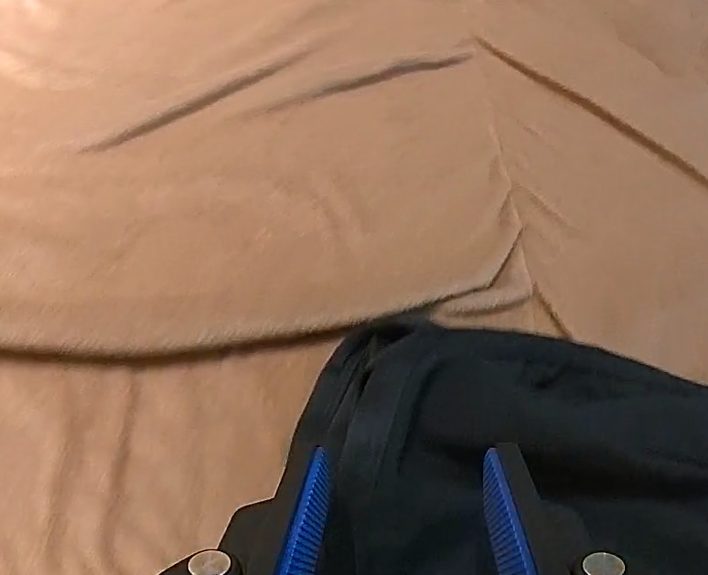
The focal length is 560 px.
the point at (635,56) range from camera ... 34.3 cm
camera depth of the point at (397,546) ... 14.1 cm
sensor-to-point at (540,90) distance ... 29.5 cm
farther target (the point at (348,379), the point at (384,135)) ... the point at (384,135)
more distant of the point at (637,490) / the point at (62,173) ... the point at (62,173)
